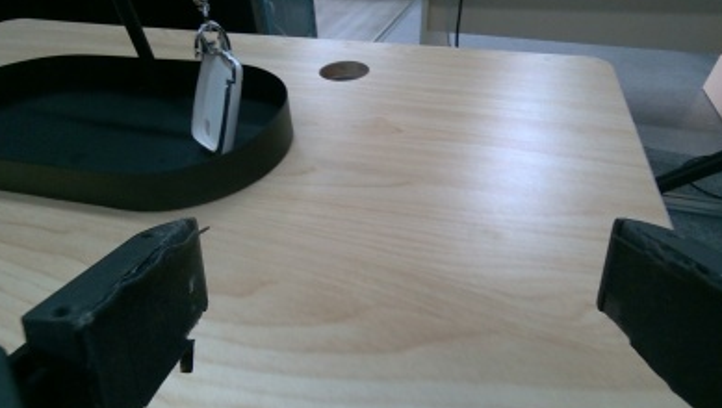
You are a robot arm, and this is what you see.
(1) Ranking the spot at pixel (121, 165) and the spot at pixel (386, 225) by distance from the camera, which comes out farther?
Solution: the spot at pixel (121, 165)
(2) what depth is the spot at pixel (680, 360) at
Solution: 2.7 in
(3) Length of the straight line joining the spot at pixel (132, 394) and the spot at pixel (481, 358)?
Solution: 5.5 in
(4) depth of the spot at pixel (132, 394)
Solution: 2.5 in
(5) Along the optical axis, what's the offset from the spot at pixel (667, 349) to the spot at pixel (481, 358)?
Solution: 3.7 in
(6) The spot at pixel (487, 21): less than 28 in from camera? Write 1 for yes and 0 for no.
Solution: 0
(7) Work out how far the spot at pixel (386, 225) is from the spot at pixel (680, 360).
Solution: 6.6 in
